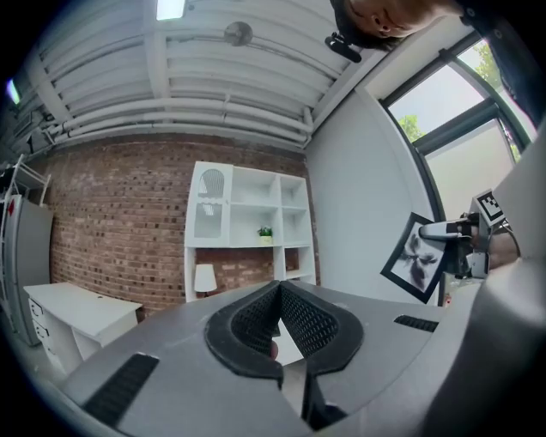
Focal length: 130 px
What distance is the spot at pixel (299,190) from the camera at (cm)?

The spot at pixel (299,190) sits about 133.9 cm away.

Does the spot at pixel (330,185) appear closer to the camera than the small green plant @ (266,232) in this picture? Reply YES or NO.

NO

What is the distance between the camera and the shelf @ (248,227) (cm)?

121.0 cm or so.

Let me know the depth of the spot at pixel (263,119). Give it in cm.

128.9 cm from the camera.

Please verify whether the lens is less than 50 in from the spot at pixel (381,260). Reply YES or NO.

YES

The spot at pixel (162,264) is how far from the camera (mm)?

About 931 mm.

